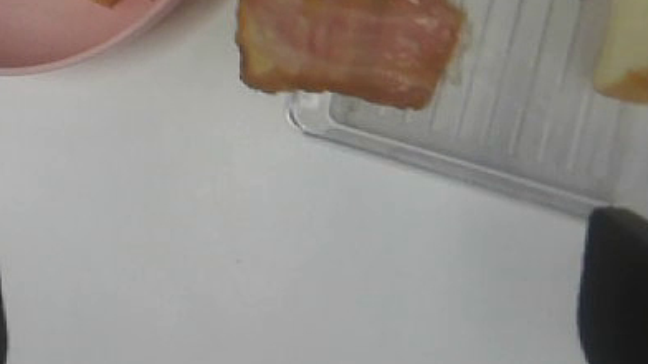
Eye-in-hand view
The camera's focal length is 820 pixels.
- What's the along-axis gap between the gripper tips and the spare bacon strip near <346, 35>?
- 7.5 inches
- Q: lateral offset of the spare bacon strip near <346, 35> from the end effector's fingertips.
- right by 1.2 inches
